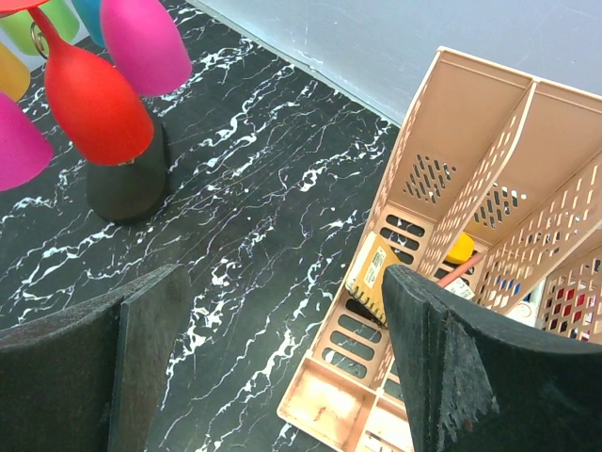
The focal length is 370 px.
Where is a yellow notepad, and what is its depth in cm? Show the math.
Position in the image: (364, 280)
Endpoints: (364, 305), (381, 236)
Span in the image = √((381 - 364)² + (305 - 236)²) = 71 px
True span ≈ 8.4 cm
Distance = focal length · true span / span in the image = 370 · 8.4 / 71 = 43.8 cm
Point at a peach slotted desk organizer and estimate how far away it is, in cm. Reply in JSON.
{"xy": [483, 121], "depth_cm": 35.0}
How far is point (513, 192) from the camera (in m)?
0.409
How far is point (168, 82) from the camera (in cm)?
38.5
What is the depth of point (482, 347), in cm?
7.3
